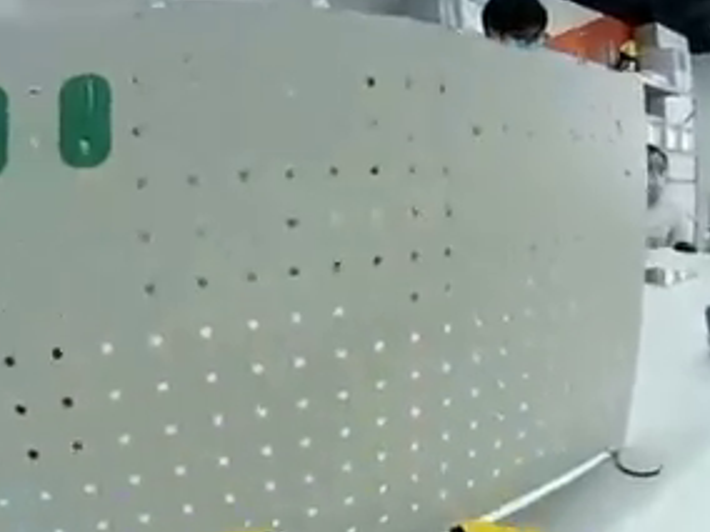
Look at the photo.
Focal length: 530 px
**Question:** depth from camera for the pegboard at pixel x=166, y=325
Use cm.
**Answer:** 25.1 centimetres

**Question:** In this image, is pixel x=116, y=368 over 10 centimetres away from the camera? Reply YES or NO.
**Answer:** YES

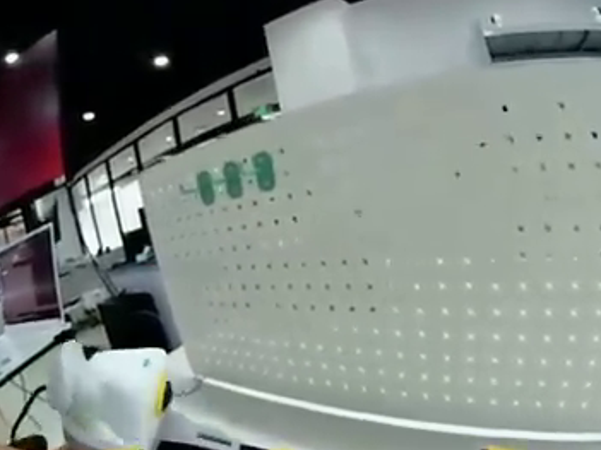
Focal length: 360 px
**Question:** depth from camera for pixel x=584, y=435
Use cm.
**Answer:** 24.4 centimetres

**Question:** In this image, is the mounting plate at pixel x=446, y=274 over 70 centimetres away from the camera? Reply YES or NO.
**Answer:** NO

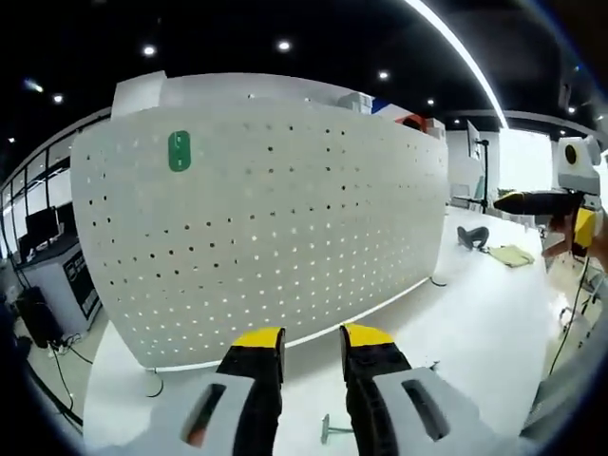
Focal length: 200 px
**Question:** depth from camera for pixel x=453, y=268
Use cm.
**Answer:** 52.3 centimetres

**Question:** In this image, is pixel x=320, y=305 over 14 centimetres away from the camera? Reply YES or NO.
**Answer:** YES

